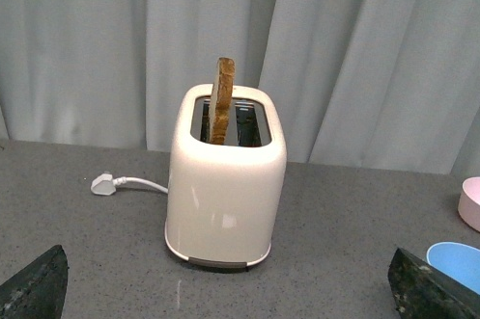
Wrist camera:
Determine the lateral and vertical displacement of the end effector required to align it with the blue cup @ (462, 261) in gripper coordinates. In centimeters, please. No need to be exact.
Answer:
28 centimeters right, 20 centimeters down
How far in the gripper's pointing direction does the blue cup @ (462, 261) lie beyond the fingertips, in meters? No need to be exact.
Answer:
0.23 meters
